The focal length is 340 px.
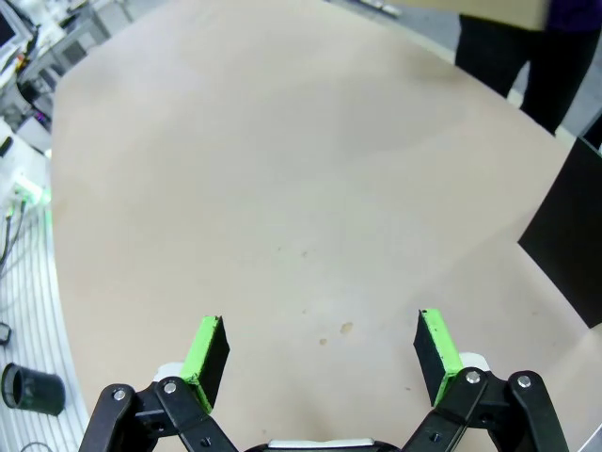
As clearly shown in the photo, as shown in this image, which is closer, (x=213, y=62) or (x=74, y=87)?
(x=213, y=62)

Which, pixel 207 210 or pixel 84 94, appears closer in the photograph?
pixel 207 210

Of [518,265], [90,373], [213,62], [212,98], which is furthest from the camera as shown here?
[213,62]

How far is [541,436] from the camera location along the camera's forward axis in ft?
0.198

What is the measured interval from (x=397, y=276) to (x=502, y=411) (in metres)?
0.206

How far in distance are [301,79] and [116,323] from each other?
14.98 inches

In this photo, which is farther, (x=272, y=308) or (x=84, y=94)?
(x=84, y=94)

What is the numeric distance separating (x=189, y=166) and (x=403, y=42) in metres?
0.346

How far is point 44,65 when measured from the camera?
4.877 feet

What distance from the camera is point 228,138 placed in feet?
1.346

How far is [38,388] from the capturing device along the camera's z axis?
41.0cm

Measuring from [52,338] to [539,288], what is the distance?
744 mm

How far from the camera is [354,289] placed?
288mm

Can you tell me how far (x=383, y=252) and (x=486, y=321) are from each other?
0.109 m

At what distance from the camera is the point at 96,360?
0.313 meters

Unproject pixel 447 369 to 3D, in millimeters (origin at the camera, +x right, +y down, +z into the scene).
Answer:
(46, 42, 96)

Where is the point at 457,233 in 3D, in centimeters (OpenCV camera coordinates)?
(14.1, -0.1, 28.8)

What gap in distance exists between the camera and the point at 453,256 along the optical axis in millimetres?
279

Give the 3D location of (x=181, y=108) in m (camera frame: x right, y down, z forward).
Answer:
(-0.178, -0.187, 0.468)

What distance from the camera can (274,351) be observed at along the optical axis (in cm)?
27.9

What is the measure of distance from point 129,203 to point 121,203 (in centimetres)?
1.6

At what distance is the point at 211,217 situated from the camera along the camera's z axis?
35.9cm

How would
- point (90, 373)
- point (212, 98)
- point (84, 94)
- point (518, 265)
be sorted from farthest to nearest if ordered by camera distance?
point (84, 94) > point (212, 98) > point (90, 373) > point (518, 265)
